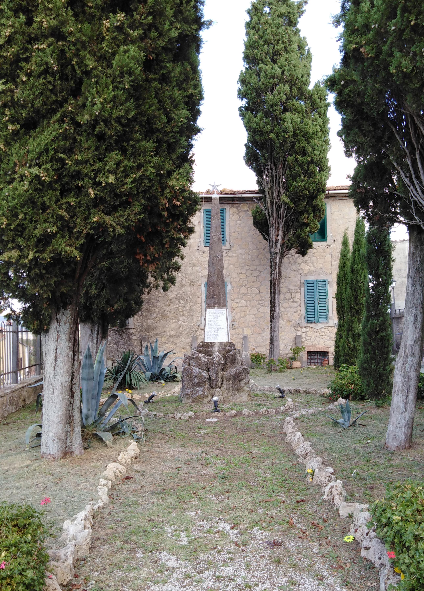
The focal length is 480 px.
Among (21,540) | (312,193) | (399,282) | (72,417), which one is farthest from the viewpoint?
(399,282)

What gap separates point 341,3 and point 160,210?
3.24 metres

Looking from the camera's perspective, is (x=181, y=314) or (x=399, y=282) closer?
(x=181, y=314)

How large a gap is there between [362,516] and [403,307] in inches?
1194

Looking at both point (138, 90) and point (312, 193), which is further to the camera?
point (312, 193)

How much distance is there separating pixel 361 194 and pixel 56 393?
4575mm

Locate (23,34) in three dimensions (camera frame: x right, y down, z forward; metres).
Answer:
(-1.87, -2.58, 4.73)

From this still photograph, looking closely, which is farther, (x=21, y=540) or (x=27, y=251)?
(x=27, y=251)

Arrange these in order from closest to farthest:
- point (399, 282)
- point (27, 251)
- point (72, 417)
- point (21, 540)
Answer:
point (21, 540) → point (27, 251) → point (72, 417) → point (399, 282)

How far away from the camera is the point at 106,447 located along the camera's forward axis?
19.4 feet

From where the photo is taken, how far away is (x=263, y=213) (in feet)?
50.9

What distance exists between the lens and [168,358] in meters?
16.4

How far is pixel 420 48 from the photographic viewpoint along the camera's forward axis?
13.3 feet

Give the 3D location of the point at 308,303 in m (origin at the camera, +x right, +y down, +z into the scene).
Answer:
(3.36, 0.28, 16.69)

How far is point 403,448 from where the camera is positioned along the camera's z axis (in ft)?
17.8

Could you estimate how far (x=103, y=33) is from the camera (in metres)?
4.87

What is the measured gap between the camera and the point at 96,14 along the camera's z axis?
16.2 feet

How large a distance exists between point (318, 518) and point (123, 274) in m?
5.55

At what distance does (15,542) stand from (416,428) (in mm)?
5609

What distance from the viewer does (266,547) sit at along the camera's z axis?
139 inches

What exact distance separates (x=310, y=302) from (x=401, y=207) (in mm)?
11176

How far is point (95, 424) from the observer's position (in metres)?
6.27

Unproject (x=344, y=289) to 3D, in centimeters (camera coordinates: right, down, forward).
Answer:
(387, -17, 1402)
